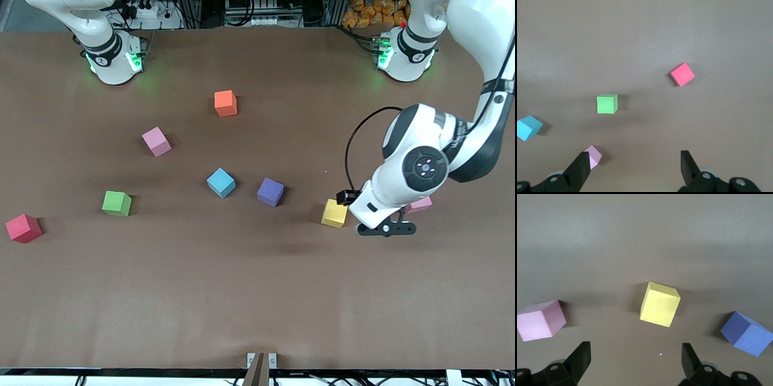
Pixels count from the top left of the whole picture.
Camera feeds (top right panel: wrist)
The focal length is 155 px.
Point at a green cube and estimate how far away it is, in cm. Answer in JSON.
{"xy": [606, 104], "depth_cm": 54.1}
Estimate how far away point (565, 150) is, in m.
0.641
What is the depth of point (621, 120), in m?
0.613
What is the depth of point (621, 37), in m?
0.561
